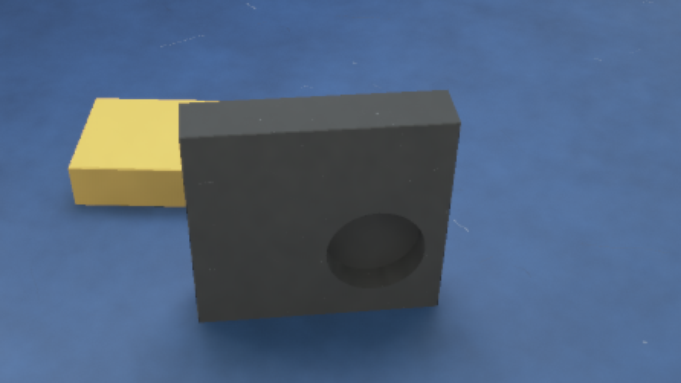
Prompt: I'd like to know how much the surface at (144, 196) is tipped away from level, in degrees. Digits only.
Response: 90

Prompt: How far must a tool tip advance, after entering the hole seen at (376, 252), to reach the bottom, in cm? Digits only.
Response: 1.5

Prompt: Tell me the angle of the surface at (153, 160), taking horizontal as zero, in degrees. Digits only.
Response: 1

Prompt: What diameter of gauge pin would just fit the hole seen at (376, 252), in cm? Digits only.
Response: 5.0

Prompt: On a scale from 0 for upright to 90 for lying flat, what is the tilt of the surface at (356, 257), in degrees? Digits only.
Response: 0

